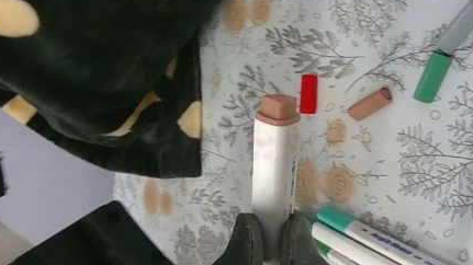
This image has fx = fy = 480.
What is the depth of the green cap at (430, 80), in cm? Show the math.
Real size ≈ 3.0 cm
Opposite edges: (421, 101), (443, 54)
Size in the image = sqrt((443 - 421)^2 + (101 - 54)^2) = 52 px
Distance = focal length * real size / size in the image = 480 * 3.0 / 52 = 27.7 cm
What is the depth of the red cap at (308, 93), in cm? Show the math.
Real size ≈ 3.1 cm
Opposite edges: (307, 113), (309, 74)
Size in the image = sqrt((309 - 307)^2 + (113 - 74)^2) = 39 px
Distance = focal length * real size / size in the image = 480 * 3.1 / 39 = 38.2 cm
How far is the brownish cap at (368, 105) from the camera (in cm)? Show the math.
Real size ≈ 3.2 cm
Opposite edges: (350, 116), (391, 92)
Size in the image = sqrt((391 - 350)^2 + (116 - 92)^2) = 48 px
Distance = focal length * real size / size in the image = 480 * 3.2 / 48 = 32.0 cm
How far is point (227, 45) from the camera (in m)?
0.461
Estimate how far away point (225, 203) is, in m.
0.471
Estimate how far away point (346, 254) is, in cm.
33.9
